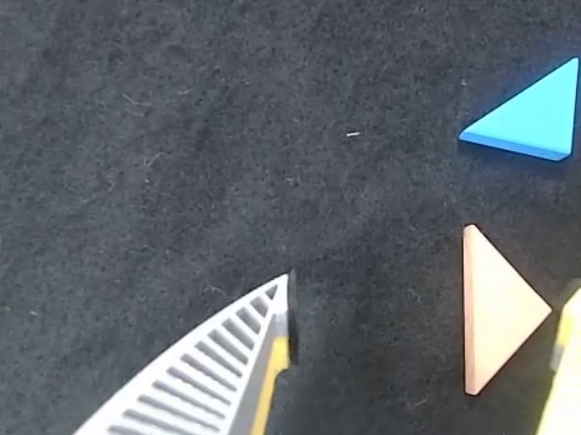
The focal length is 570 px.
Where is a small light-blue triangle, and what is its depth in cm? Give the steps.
Position in the image: (532, 114)
Opposite edges: (516, 95), (558, 160)
Apparent size = √((558 - 516)² + (160 - 95)²) = 77 px
True size ≈ 2.4 cm
Depth = focal length · true size / apparent size = 570 · 2.4 / 77 = 17.8 cm
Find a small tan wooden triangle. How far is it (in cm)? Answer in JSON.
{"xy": [495, 308], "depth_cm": 16.4}
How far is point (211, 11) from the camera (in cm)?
17.7
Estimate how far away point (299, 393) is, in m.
0.160
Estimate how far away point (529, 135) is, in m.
0.175
